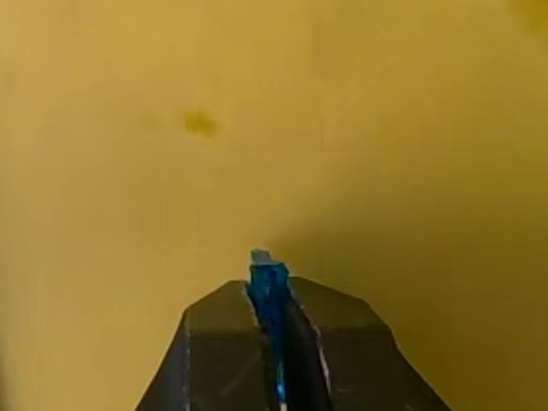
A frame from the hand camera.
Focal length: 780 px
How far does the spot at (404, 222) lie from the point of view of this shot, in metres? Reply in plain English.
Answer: Seen from the camera, the spot at (404, 222) lies at a depth of 0.095 m.
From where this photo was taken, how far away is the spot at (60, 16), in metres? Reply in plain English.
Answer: The estimated depth of the spot at (60, 16) from the camera is 0.155 m.
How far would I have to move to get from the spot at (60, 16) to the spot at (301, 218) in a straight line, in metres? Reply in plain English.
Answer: The 3D distance between the spot at (60, 16) and the spot at (301, 218) comes to 0.078 m.
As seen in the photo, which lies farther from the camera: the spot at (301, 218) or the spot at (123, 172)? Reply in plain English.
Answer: Between the spot at (301, 218) and the spot at (123, 172), the object deeper in the scene is the spot at (123, 172).
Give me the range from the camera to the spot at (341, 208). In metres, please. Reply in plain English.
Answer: Along the camera's viewing axis, the spot at (341, 208) is 0.102 m out.
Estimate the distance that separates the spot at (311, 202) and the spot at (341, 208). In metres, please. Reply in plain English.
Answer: The real-world distance between the spot at (311, 202) and the spot at (341, 208) is approximately 0.005 m.
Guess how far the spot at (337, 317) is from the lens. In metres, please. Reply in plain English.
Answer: Looking through the camera, the spot at (337, 317) is about 0.083 m away.
